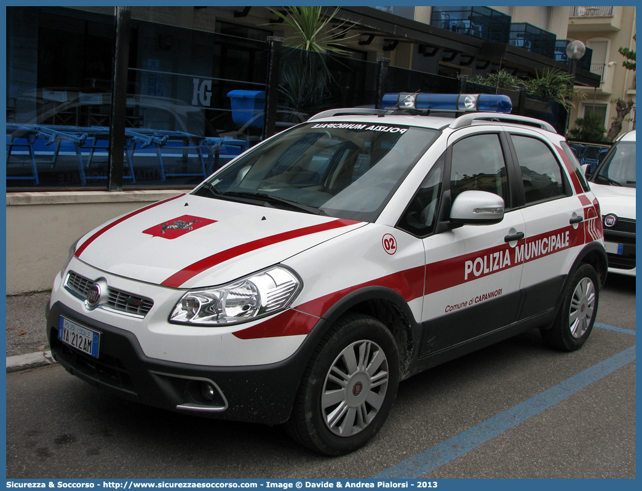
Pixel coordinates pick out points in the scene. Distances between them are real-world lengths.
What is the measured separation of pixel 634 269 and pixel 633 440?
13.9 ft

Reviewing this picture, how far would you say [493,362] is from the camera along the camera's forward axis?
477 centimetres

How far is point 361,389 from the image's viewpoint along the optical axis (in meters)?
3.21

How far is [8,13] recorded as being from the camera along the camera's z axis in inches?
222

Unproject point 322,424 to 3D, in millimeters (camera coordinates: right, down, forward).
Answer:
(8, 875, 3057)

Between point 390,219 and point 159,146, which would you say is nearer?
point 390,219

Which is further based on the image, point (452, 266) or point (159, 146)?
point (159, 146)

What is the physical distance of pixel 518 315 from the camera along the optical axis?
4.34 meters

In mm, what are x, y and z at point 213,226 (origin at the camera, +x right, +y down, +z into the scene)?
(-583, -105, 3385)

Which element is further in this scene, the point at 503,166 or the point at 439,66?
the point at 439,66

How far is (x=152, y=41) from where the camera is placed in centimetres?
654

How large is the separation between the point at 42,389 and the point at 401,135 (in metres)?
2.77

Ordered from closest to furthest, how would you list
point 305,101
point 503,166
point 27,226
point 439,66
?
point 503,166 < point 27,226 < point 305,101 < point 439,66

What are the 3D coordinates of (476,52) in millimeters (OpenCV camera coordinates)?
(4646, -5768, 18734)

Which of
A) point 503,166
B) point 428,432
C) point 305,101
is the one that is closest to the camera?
point 428,432

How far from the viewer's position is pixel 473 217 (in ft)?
11.7

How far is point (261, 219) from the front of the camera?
3.44m

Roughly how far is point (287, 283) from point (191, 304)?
445 mm

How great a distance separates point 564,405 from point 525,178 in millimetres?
1565

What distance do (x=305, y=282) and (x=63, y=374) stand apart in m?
2.16

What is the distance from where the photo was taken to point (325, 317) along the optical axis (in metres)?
2.95

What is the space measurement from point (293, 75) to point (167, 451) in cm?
583

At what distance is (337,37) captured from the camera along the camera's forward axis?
47.6ft
